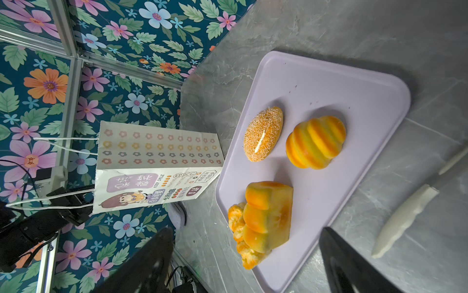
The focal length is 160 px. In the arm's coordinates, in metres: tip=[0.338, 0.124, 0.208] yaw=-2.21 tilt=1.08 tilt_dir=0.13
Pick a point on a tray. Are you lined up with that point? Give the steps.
Tray: pixel (312, 88)
Spot straight below the gripper: (361, 204)
Offset right in the image ~ -0.042 m
Offset up in the image ~ 0.167 m
Image right, in the arm's axes = (cos(yaw), sin(yaw)) = (cos(-2.21), sin(-2.21)) = (-0.597, -0.803)
Image up, in the arm's axes = (-sin(yaw), cos(yaw)) = (0.803, -0.597)
Move = offset right * image right + offset up * image up = -0.042 * (-0.597, -0.803) + 0.167 * (0.803, -0.597) = (0.159, -0.066) m
Goal = tip + move = (0.338, 0.124) + (0.159, -0.066) = (0.497, 0.058) m
Distance to move = sqrt(0.159**2 + (-0.066)**2) = 0.172 m
Lined up (within 0.02 m)? 0.172 >= 0.02, so no
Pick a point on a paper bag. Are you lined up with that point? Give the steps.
Paper bag: pixel (158, 165)
Spot straight below the gripper: (361, 204)
Offset right in the image ~ -0.307 m
Offset up in the image ~ 0.058 m
Image right, in the arm's axes = (cos(yaw), sin(yaw)) = (cos(-2.21), sin(-2.21)) = (-0.597, -0.803)
Image up, in the arm's axes = (-sin(yaw), cos(yaw)) = (0.803, -0.597)
Move = offset right * image right + offset up * image up = -0.307 * (-0.597, -0.803) + 0.058 * (0.803, -0.597) = (0.230, 0.212) m
Goal = tip + move = (0.338, 0.124) + (0.230, 0.212) = (0.568, 0.336) m
Distance to move = sqrt(0.230**2 + 0.212**2) = 0.313 m
Lined up (within 0.02 m)? 0.313 >= 0.02, so no
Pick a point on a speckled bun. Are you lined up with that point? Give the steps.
Speckled bun: pixel (265, 126)
Spot straight below the gripper: (361, 204)
Offset right in the image ~ -0.113 m
Offset up in the image ~ 0.115 m
Image right, in the arm's axes = (cos(yaw), sin(yaw)) = (cos(-2.21), sin(-2.21)) = (-0.597, -0.803)
Image up, in the arm's axes = (-sin(yaw), cos(yaw)) = (0.803, -0.597)
Move = offset right * image right + offset up * image up = -0.113 * (-0.597, -0.803) + 0.115 * (0.803, -0.597) = (0.160, 0.022) m
Goal = tip + move = (0.338, 0.124) + (0.160, 0.022) = (0.498, 0.146) m
Distance to move = sqrt(0.160**2 + 0.022**2) = 0.162 m
Lined up (within 0.02 m)? 0.162 >= 0.02, so no
